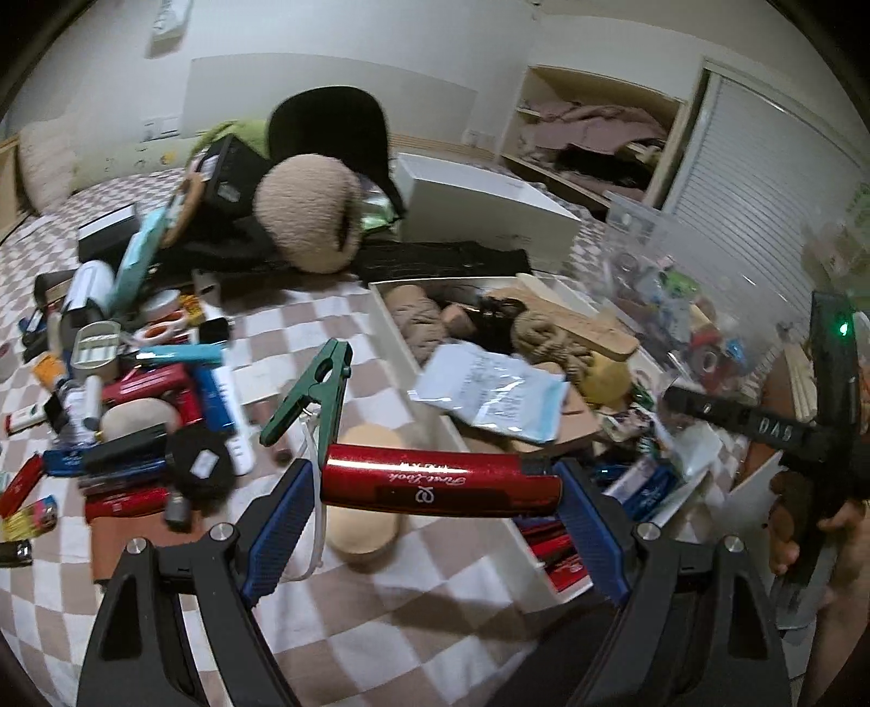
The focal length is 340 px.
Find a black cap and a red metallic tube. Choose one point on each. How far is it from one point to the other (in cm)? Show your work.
Black cap: pixel (332, 131), depth ≈ 33.4 cm
Red metallic tube: pixel (441, 482), depth ≈ 10.5 cm
Difference in the image plane ≈ 37.1 cm
Depth difference = 33.4 - 10.5 = 22.9 cm
Distance = sqrt(difference in the image plane^2 + depth difference^2) = sqrt(37.1^2 + 22.9^2) = 43.6 cm
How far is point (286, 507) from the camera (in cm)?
8.4
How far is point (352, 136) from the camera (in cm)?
34.9
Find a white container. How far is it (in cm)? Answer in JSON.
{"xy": [400, 332], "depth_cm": 28.0}
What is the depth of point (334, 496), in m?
0.106
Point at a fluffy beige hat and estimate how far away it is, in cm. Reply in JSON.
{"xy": [310, 215], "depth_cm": 31.5}
